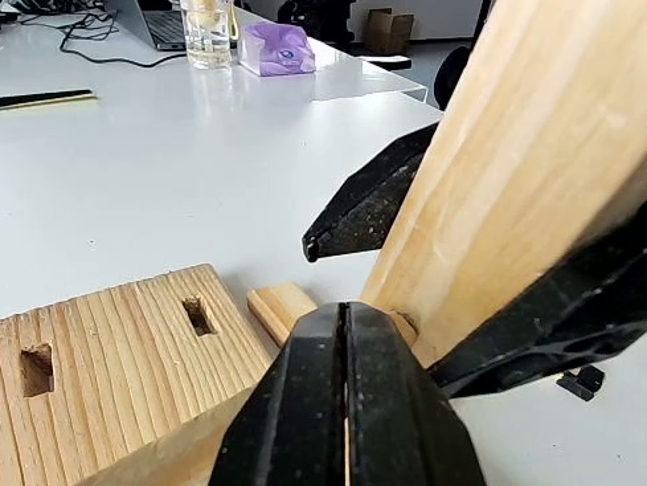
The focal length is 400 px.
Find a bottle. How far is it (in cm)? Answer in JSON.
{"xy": [207, 9], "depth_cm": 61.8}
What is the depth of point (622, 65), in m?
0.061
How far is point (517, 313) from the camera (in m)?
0.081
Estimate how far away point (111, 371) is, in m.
0.200
